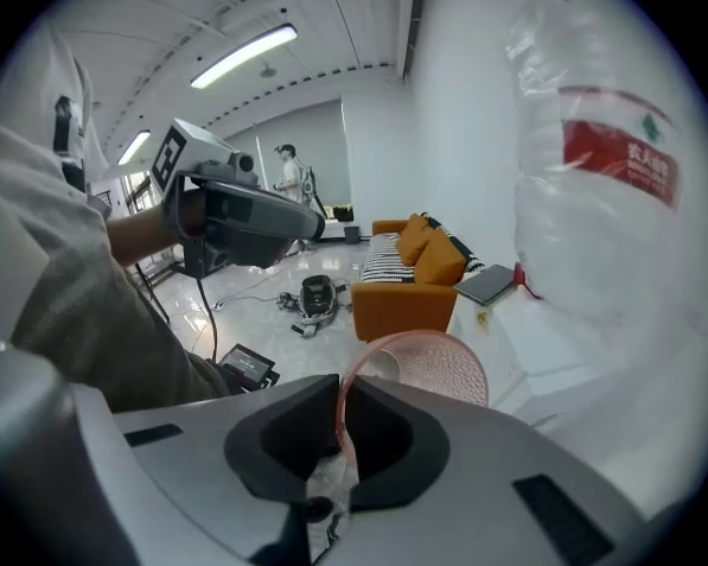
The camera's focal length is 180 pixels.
The distance from the camera to the point at (x=437, y=217) comes out to 5.4 feet.
The distance from the point at (x=429, y=152) to the point at (x=441, y=326) is 6.0 feet.
As far as I can tell, the point at (x=490, y=170) is 2.2 feet from the camera.
The point at (x=490, y=170) and the point at (x=340, y=226) sit about 8.5 feet from each other.
Measured from the camera, the farther of the point at (x=441, y=326) and the point at (x=429, y=152) is the point at (x=429, y=152).
